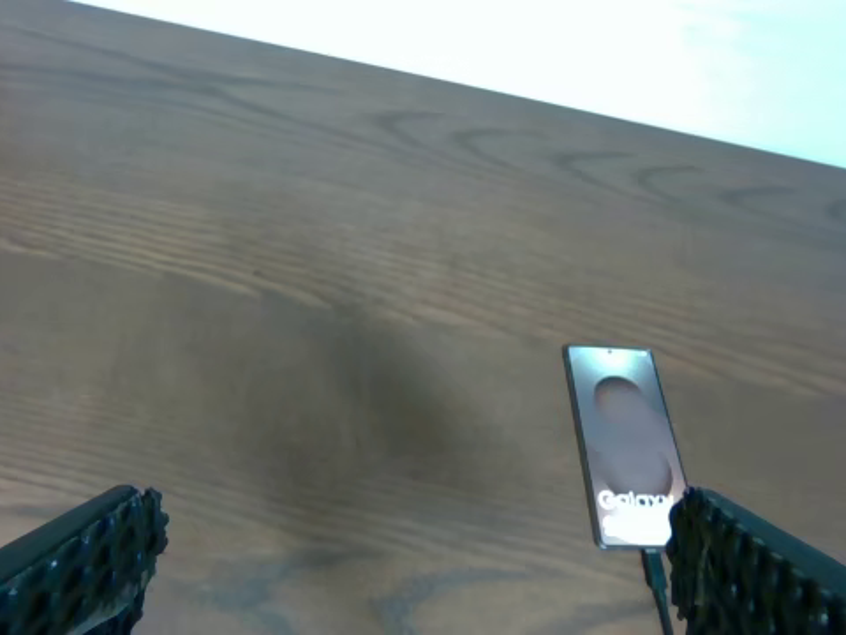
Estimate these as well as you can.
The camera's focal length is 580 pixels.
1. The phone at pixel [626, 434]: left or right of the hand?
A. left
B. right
B
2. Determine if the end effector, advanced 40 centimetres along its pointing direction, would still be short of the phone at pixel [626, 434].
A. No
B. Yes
A
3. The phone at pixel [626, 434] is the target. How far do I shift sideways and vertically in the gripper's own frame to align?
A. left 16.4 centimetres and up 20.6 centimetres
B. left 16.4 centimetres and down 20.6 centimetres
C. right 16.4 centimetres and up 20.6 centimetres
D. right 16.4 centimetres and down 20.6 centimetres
D
